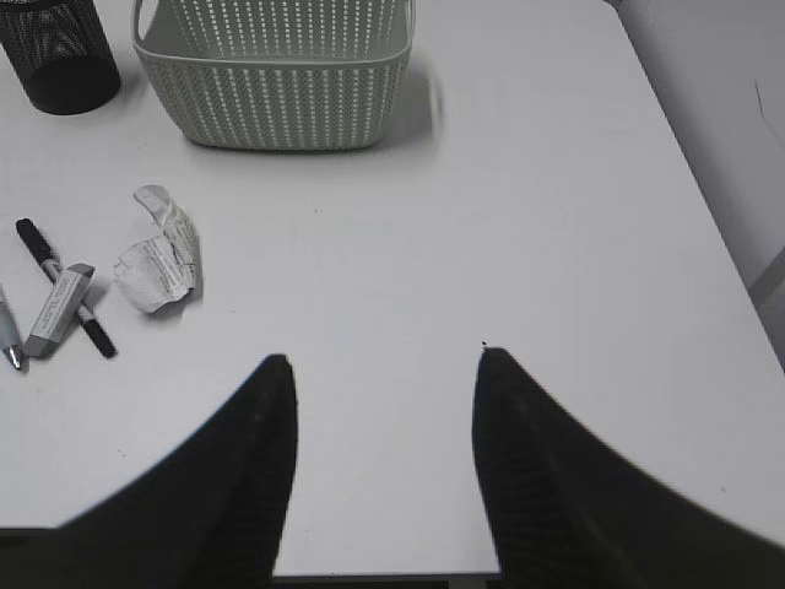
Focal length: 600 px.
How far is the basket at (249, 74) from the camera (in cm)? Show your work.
Actual size ≈ 18.3 cm
Edge pixels: (147, 74), (404, 74)
Size in pixels = 404 − 147 = 257 px
Depth = focal length × actual size / size in pixels = 600 × 18.3 / 257 = 42.7 cm
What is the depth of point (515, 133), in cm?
50.9
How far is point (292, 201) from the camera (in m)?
0.454
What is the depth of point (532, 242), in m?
0.436
